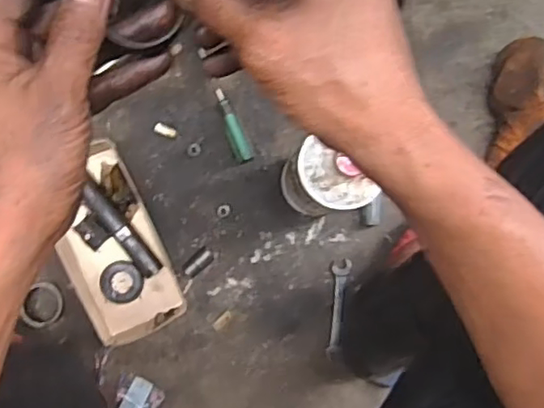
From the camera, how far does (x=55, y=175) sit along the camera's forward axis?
264mm

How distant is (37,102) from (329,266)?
1.821ft

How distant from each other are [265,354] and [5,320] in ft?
1.676

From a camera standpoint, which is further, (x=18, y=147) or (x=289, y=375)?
(x=289, y=375)

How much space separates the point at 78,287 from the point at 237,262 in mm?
192

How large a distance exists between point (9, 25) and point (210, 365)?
1.822 ft

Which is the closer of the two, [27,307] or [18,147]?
[18,147]

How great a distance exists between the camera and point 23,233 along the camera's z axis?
0.864 feet

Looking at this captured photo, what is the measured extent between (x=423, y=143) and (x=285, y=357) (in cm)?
53.6

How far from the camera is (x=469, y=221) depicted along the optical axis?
274 mm

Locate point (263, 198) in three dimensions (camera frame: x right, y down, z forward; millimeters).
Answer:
(-11, -6, 765)

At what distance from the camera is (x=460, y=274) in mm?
294

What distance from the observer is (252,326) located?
76.0 cm

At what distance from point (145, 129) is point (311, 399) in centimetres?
38.6

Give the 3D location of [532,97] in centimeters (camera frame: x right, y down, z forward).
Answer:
(30.5, -12.5, 74.4)

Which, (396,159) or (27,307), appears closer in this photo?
(396,159)

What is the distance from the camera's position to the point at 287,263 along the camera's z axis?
30.32 inches

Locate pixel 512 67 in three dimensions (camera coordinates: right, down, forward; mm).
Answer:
(285, -162, 753)

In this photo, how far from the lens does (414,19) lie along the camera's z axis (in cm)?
80.3

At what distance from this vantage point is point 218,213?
2.501ft

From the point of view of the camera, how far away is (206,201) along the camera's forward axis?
0.764 metres
